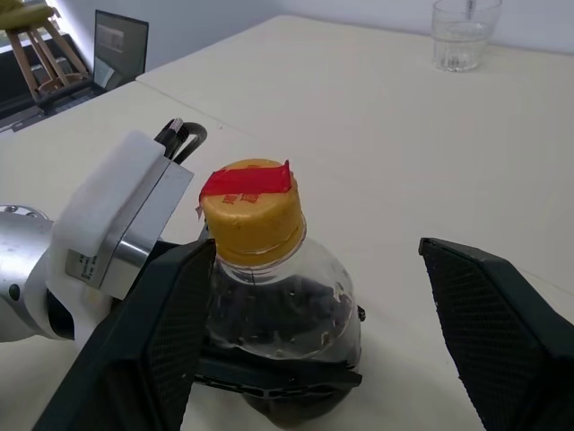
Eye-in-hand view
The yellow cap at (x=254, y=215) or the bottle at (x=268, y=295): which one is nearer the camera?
Should be the yellow cap.
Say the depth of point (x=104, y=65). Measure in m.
0.969 m.
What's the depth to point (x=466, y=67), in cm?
Estimated at 49.0 cm.
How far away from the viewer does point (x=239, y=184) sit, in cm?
Estimated at 10.4 cm.
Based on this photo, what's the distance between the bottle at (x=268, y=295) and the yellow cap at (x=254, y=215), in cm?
I get 3.8 cm.
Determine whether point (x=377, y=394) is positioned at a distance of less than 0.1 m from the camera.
no
